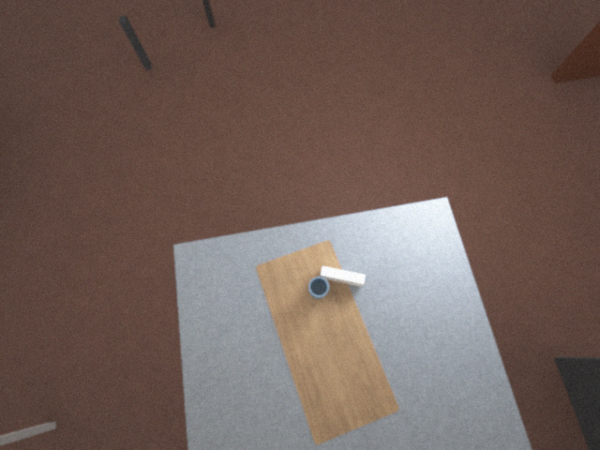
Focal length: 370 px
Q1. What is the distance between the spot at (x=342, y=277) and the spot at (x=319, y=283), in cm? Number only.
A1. 8

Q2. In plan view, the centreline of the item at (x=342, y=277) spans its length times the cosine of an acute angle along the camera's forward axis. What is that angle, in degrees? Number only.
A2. 77

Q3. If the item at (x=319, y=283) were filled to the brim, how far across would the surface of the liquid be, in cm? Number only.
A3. 5

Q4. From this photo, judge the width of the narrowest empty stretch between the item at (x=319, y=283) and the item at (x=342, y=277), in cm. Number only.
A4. 1

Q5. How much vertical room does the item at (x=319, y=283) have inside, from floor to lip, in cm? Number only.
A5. 6

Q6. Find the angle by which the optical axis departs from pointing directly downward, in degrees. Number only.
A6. 19

